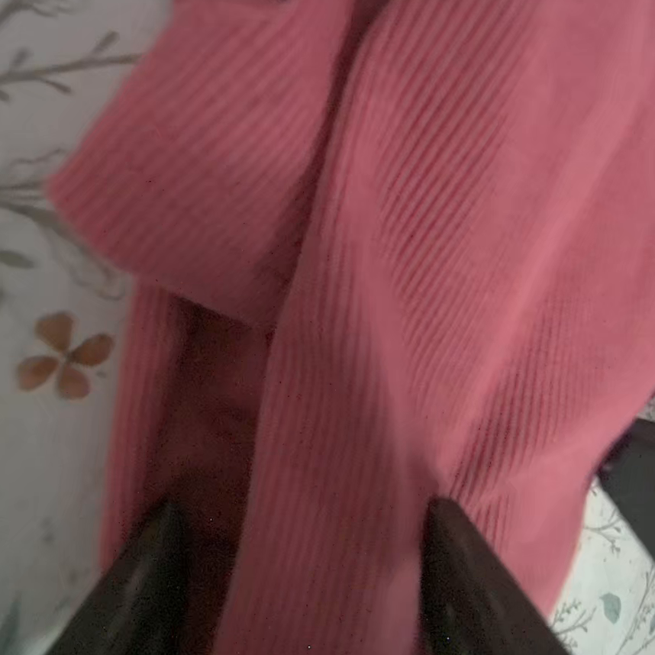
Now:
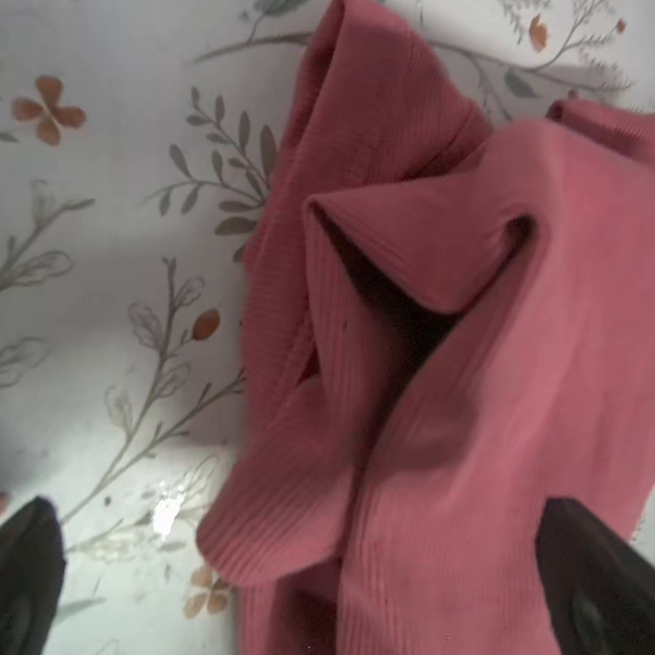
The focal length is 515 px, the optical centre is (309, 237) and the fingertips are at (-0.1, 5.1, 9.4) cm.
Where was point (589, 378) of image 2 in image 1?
[647, 171]
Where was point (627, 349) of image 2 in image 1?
out of view
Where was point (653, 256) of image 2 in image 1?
out of view
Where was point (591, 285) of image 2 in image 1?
out of view
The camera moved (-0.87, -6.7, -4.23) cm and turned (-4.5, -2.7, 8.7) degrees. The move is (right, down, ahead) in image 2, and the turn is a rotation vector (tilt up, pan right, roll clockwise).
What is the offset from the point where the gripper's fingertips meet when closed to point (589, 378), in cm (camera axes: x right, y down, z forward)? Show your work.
Same point in image 1: (647, 171)
Lens distortion: small
Without the rotation = (647, 171) rotated by (4.5, 2.7, -8.7) degrees = (671, 71)
Shift in y = 71 − 378 = -307 px
Pixels from centre = 71 − 237 = -166 px
Depth = (focal length × move down − pixels from centre × move ahead) / shift = (515 × (-6.7) − (-166) × (-4.23)) / (-307) = (-3450.5 − 702.18) / (-307) = -4152.68 / (-307) = 13.5 cm
Right of the camera ≈ 7.4 cm
Down from the camera ≈ 3.5 cm
Offset = (right, down, depth) − fingertips = (7.4, 3.5, 13.5) − (-0.1, 5.1, 9.4) = (7.5, -1.6, 4.1) cm
Between the fingers? no
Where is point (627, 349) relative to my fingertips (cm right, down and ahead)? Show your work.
Same point in image 1: out of view, so can't triangulate
Depth ≈ 14.4 cm
Right of the camera ≈ 9.0 cm
Down from the camera ≈ 3.0 cm
Offset = (right, down, depth) − fingertips = (9.0, 3.0, 14.4) − (-0.1, 5.1, 9.4) = (9.1, -2.1, 5.0) cm
Between the fingers? no
